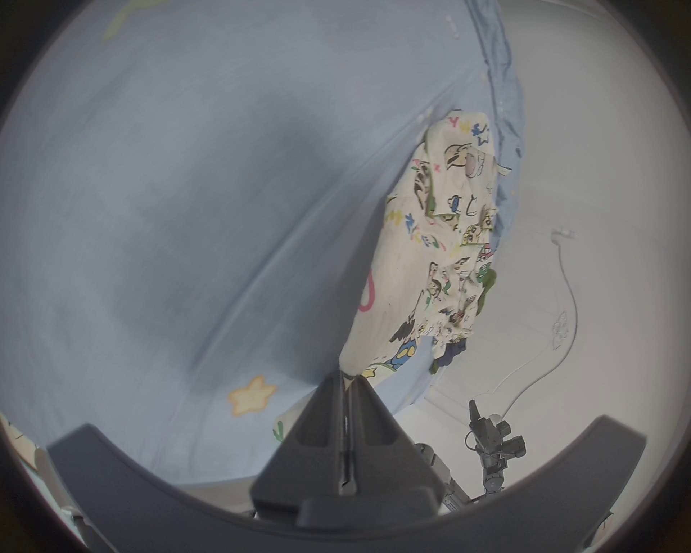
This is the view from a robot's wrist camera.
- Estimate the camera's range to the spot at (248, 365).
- 96 millimeters
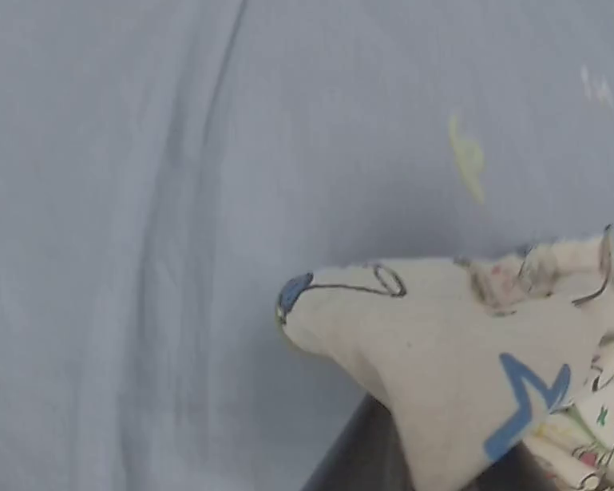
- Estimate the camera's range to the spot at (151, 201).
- 160 millimeters
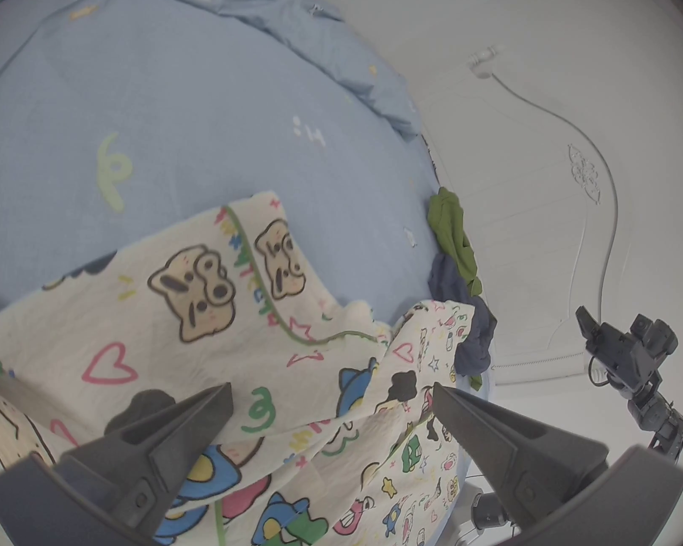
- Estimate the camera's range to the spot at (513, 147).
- 643 millimeters
